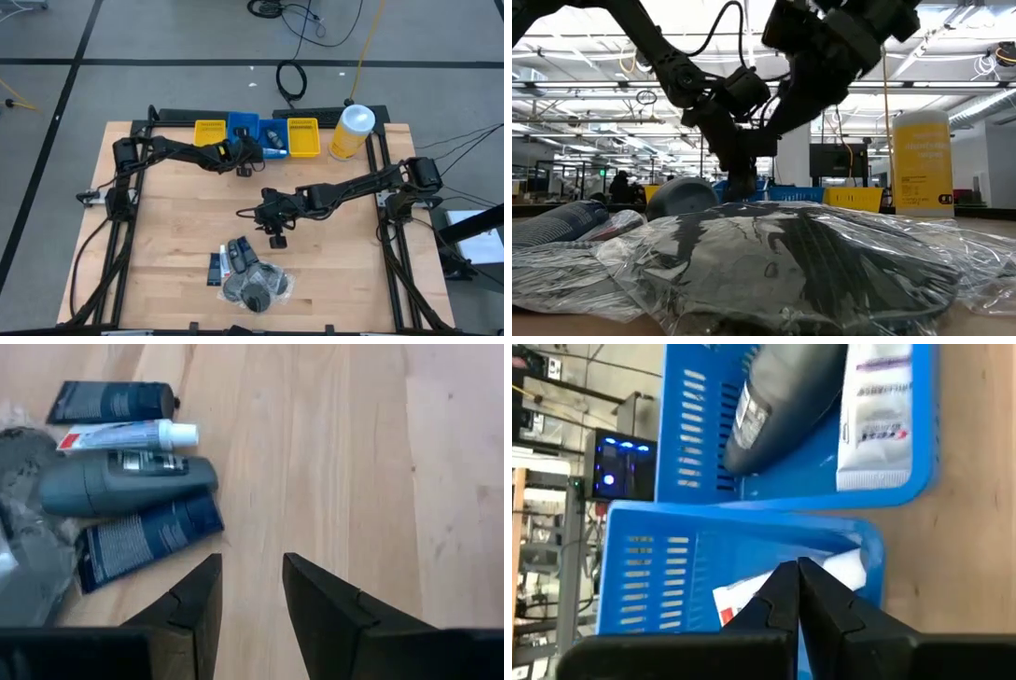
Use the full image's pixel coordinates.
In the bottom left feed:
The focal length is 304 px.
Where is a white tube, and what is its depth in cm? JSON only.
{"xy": [130, 435], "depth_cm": 21.8}
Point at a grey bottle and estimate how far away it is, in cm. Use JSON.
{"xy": [124, 484], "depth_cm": 18.3}
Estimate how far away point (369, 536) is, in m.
0.208
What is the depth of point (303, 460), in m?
0.232
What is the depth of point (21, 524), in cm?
19.7
